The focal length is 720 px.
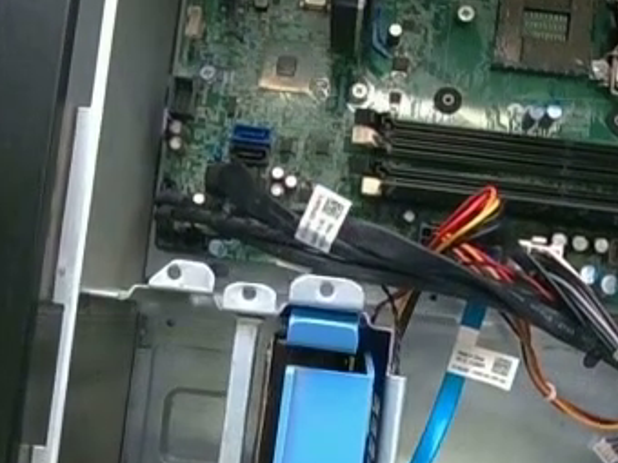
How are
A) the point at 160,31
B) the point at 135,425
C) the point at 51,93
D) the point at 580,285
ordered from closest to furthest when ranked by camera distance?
the point at 51,93
the point at 580,285
the point at 160,31
the point at 135,425

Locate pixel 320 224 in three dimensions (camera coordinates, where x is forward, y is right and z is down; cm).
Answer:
(24.0, 0.4, -0.2)

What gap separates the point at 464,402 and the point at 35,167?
22.7 cm

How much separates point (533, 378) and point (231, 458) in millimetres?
169

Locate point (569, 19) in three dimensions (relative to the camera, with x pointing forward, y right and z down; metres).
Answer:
(0.321, 0.113, -0.092)

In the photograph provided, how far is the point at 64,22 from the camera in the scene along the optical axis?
0.525 feet

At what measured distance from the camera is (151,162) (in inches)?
12.03

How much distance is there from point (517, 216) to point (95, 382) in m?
0.184

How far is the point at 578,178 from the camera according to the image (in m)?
0.307

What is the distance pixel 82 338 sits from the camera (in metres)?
0.244

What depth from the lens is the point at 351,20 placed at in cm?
26.4

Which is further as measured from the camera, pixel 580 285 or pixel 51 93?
pixel 580 285

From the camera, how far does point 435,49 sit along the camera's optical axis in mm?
322

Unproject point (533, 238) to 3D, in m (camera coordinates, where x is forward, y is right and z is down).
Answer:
(0.290, 0.090, 0.003)

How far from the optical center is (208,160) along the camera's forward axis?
1.037 ft

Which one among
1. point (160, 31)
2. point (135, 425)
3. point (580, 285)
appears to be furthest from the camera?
point (135, 425)

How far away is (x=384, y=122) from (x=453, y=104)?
37mm

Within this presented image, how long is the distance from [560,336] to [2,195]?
0.189 m

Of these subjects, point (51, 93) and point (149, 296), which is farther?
point (149, 296)

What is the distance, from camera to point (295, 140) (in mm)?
317

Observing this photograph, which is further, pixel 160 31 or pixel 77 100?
pixel 160 31

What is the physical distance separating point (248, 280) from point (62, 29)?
0.173 meters

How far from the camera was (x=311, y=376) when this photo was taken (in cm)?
16.8
